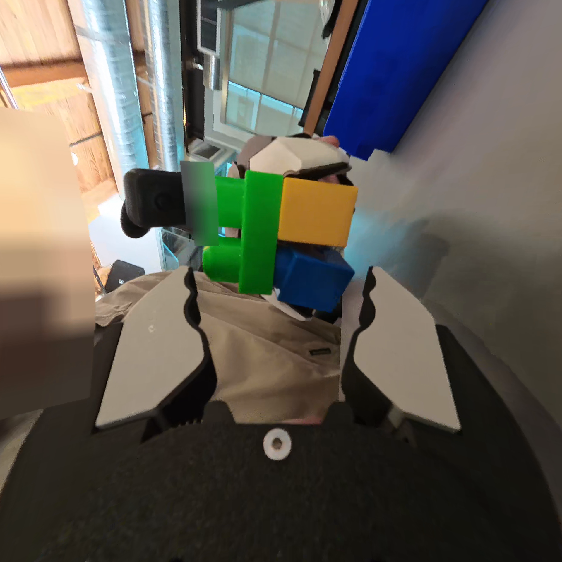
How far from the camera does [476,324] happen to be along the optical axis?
12.0cm

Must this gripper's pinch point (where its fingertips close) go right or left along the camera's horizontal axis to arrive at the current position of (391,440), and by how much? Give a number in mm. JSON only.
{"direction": "right", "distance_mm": 24}

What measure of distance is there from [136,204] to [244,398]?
24.9 cm

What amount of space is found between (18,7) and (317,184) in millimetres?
3454

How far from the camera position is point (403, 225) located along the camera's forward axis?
230 mm

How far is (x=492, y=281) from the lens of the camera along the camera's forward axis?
120 mm

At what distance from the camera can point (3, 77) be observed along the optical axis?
161.2cm

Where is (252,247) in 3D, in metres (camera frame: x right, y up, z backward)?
(-0.015, 0.018, -0.124)

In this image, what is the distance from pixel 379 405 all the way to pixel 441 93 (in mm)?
329

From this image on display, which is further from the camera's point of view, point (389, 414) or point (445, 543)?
point (389, 414)

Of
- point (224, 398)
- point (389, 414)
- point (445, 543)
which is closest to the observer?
point (445, 543)

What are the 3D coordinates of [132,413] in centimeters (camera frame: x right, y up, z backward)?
(-3.7, -3.3, -5.8)

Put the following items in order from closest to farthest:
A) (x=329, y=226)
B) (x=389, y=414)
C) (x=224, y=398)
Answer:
(x=389, y=414)
(x=329, y=226)
(x=224, y=398)

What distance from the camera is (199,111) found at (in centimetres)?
424.5

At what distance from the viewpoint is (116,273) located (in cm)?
354.1

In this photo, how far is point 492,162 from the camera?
0.146m

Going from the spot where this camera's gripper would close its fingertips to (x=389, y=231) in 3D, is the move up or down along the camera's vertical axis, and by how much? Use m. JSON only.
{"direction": "up", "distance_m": 0.045}

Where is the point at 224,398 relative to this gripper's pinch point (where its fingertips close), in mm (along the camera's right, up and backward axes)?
(-71, -158, -154)

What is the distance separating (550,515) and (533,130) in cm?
17.2

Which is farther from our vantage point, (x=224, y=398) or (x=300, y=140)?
(x=224, y=398)

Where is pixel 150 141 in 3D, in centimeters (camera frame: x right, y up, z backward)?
(-198.0, 211.2, -356.3)

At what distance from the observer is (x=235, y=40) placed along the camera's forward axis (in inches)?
154.74

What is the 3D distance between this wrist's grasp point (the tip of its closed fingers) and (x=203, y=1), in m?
4.747

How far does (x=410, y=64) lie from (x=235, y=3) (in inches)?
46.04

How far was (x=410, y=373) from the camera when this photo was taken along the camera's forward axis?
6.8 cm

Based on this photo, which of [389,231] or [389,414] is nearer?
[389,414]

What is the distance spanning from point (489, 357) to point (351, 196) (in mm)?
99
